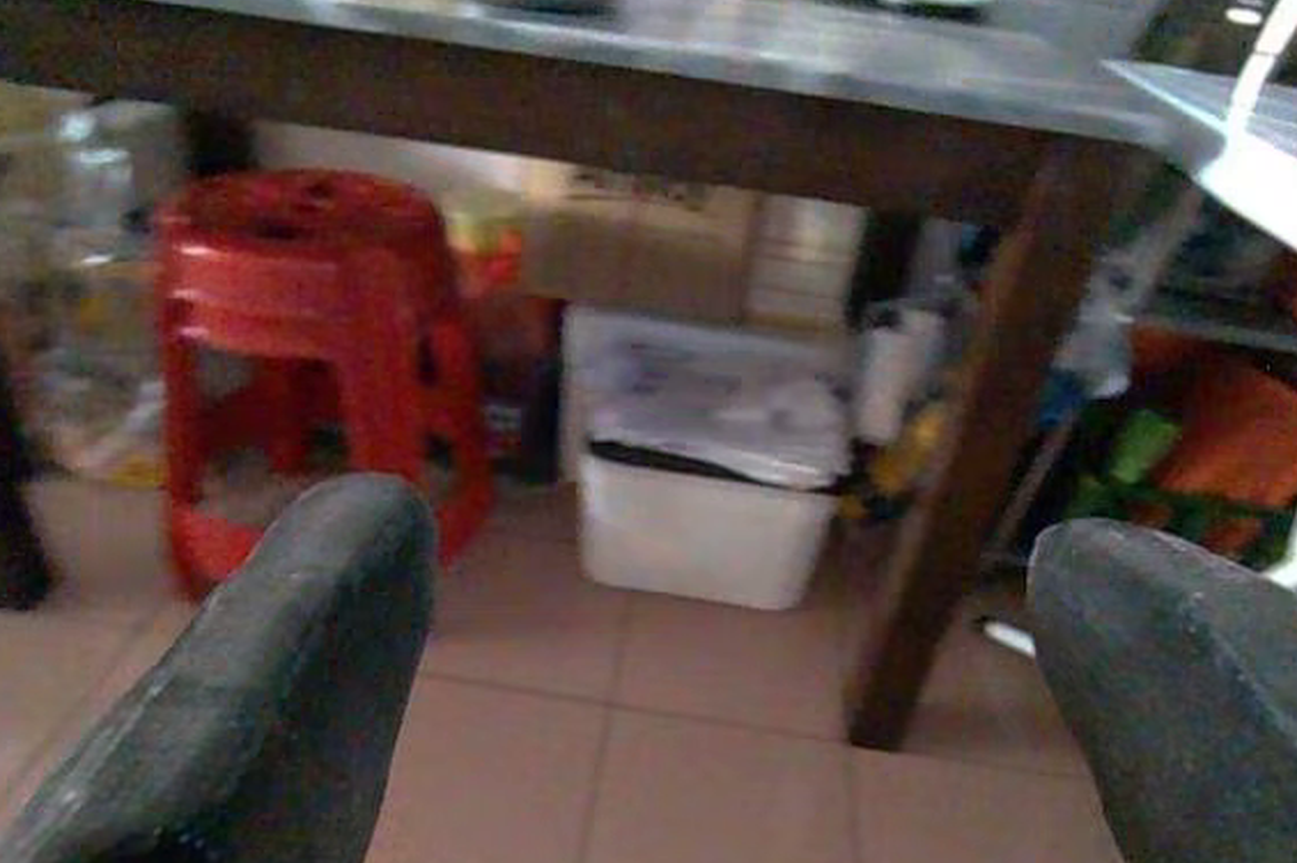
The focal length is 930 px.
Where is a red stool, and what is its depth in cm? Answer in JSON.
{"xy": [308, 274], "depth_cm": 90.2}
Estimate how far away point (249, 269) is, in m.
0.897
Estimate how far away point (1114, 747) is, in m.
0.085
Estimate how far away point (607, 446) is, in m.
1.101
